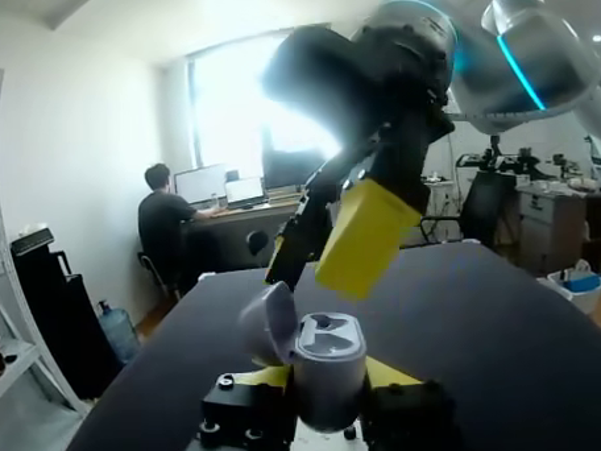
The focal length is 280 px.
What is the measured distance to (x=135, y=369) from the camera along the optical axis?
0.30 metres

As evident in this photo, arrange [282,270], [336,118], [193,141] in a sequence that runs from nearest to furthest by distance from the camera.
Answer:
1. [336,118]
2. [282,270]
3. [193,141]

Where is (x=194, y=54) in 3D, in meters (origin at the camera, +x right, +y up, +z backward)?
(-1.231, 1.945, -2.547)

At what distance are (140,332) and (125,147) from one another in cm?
159.8

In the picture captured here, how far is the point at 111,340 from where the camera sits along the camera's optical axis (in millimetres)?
1263

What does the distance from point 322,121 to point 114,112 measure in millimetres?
2585

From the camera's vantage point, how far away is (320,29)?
0.14 m

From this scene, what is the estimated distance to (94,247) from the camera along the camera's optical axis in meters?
1.64

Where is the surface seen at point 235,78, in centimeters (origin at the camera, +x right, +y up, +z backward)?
(-71.7, 156.8, -260.6)

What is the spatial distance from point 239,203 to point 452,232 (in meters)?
1.89

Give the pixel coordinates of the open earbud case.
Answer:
(330, 347)

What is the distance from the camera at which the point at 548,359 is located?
18.1 cm

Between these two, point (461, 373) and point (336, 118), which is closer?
point (336, 118)

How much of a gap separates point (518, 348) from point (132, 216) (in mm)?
2617

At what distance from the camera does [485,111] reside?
0.22m

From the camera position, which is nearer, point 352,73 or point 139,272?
point 352,73

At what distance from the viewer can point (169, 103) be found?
2.71 metres

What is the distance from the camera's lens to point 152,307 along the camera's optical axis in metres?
2.23
